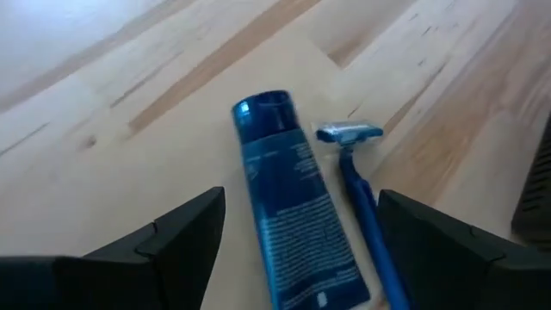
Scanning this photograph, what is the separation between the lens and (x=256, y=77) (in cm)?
15.2

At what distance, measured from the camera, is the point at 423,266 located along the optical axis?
3.08 inches

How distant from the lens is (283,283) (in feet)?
0.359

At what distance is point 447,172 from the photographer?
16.2 cm

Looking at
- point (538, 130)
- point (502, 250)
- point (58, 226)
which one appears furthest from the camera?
point (538, 130)

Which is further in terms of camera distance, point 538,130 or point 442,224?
point 538,130

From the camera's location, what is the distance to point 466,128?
0.574ft

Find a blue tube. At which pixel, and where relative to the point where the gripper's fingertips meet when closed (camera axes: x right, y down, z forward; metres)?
(292,215), offset (-0.004, 0.004, 0.003)

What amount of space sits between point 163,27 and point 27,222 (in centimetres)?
11.1

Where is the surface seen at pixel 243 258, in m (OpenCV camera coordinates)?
(-0.015, 0.045, 0.123)

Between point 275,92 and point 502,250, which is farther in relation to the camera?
point 275,92

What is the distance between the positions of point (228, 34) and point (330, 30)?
0.064m

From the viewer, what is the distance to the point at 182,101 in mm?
139

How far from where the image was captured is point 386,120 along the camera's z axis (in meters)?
0.163

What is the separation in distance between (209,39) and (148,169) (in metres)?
0.079

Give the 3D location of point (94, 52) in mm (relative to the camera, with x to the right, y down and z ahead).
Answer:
(-91, -52, 137)

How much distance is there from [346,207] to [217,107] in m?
0.083

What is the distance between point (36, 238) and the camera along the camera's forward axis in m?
0.108
